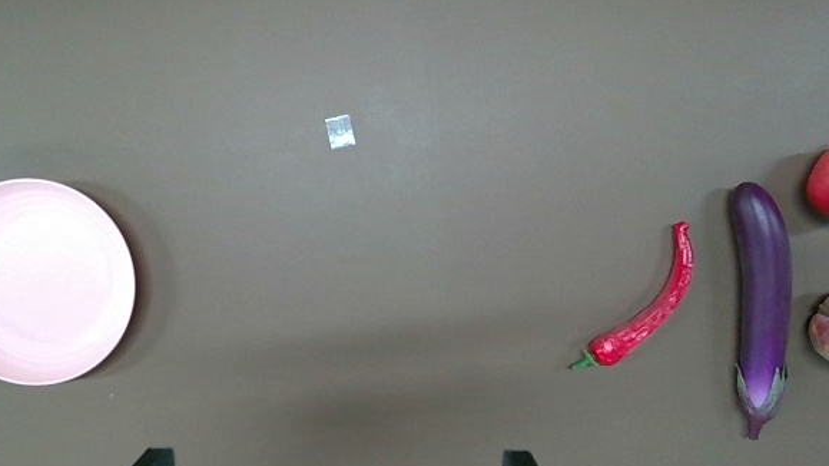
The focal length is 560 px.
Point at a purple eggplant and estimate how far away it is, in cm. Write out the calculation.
Pixel: (759, 300)
Endpoints: (758, 185), (767, 422)
Apparent size = √((767 − 758)² + (422 − 185)²) = 237 px
Actual size ≈ 22.9 cm
Depth = focal length × actual size / apparent size = 560 × 22.9 / 237 = 54.1 cm
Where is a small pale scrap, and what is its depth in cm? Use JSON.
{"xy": [341, 131], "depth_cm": 53.9}
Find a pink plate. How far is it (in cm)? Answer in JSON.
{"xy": [32, 278], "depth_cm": 54.8}
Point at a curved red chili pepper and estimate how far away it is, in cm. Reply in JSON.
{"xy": [650, 308], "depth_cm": 53.6}
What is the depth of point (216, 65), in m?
0.535
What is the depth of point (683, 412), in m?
0.556
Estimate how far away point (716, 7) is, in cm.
52.6
